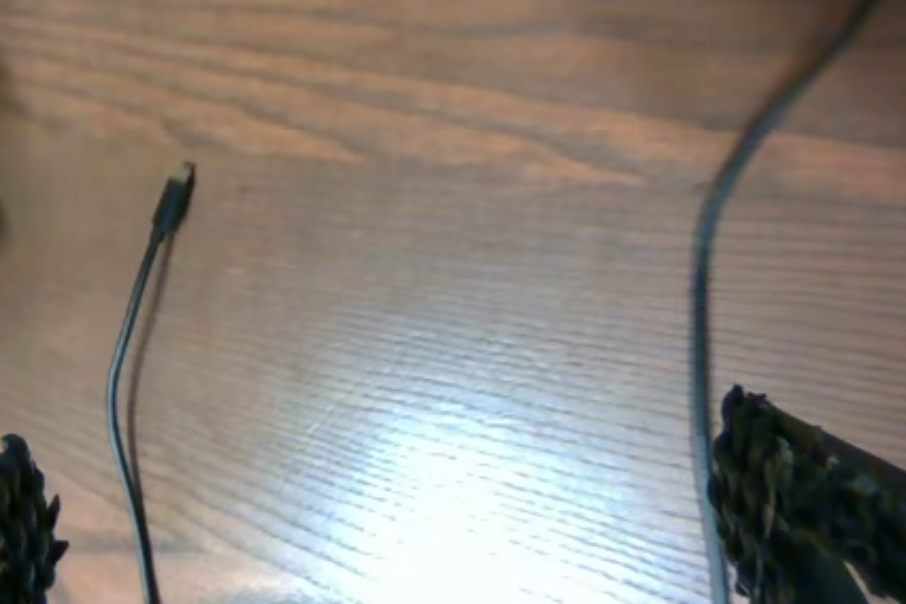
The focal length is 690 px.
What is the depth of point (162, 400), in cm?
31.9
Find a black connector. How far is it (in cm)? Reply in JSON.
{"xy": [173, 207], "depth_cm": 31.0}
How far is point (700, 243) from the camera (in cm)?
22.8
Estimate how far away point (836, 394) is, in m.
0.212
